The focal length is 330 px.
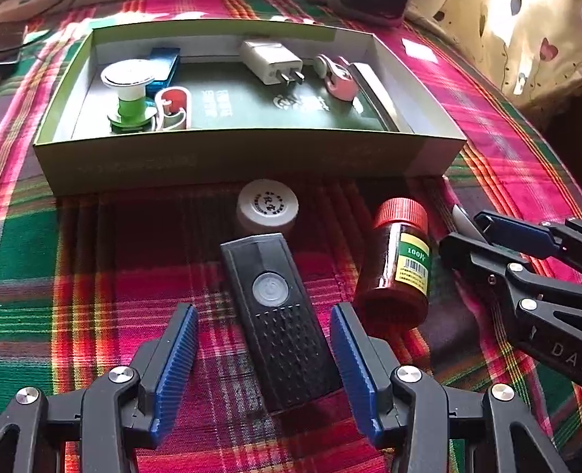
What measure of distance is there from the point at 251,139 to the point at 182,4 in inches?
12.51

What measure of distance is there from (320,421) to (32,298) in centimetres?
13.2

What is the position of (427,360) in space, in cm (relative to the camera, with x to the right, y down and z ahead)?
(6.4, 5.7, 13.5)

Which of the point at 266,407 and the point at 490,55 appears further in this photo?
the point at 490,55

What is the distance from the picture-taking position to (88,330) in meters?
0.111

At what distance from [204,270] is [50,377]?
3.24 inches

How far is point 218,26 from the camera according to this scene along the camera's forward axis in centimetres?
21.7

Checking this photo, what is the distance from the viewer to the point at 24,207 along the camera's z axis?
131mm

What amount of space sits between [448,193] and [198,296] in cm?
17.1

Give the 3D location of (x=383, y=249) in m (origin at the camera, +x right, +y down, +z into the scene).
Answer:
(0.038, 0.005, 0.131)

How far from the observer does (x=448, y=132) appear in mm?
197

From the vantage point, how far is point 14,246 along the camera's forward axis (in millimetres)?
119

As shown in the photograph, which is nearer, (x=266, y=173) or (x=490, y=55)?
(x=266, y=173)

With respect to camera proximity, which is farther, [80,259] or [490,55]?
[490,55]

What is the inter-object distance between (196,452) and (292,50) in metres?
0.284

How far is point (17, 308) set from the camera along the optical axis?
4.14 inches

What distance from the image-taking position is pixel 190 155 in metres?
0.142

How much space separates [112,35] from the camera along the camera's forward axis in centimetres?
19.2

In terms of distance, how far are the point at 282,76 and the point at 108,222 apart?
154 millimetres

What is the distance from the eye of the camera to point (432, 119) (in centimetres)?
21.0

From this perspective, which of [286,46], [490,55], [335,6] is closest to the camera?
[286,46]

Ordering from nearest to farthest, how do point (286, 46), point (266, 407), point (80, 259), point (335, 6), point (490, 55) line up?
point (266, 407) < point (80, 259) < point (286, 46) < point (335, 6) < point (490, 55)

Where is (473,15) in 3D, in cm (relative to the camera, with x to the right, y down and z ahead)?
(38.2, -43.6, 48.1)
